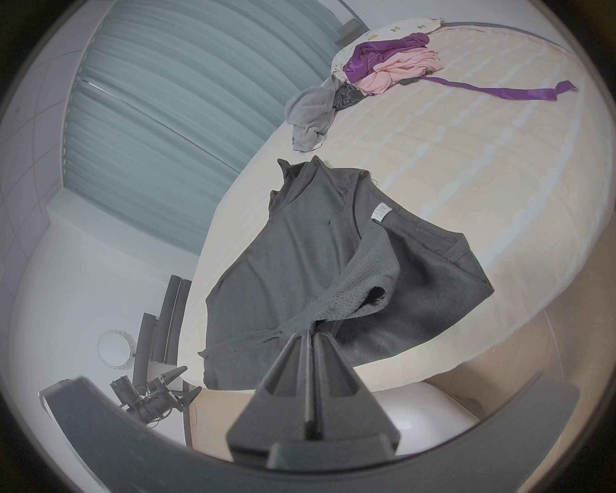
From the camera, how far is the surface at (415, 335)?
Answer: 116 millimeters
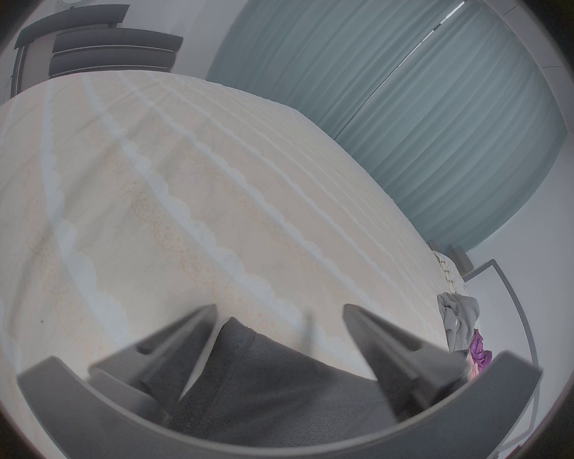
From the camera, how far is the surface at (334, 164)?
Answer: 476 millimeters
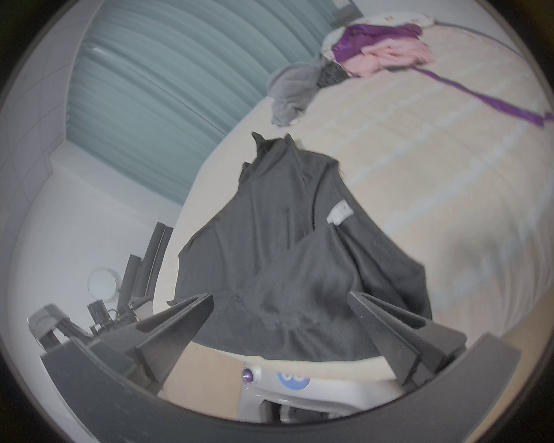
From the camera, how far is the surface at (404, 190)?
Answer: 121 millimeters
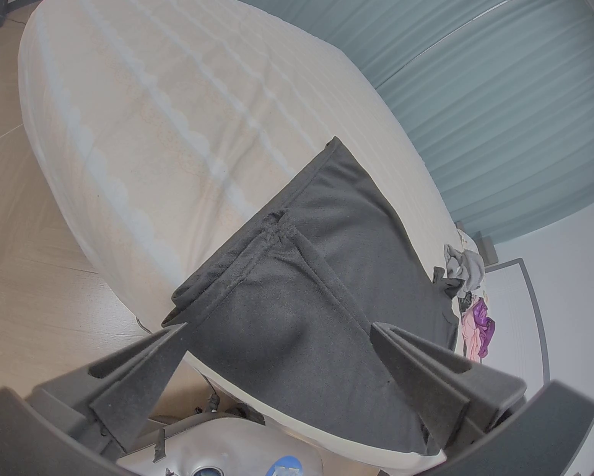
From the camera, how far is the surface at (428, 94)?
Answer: 1085 millimeters
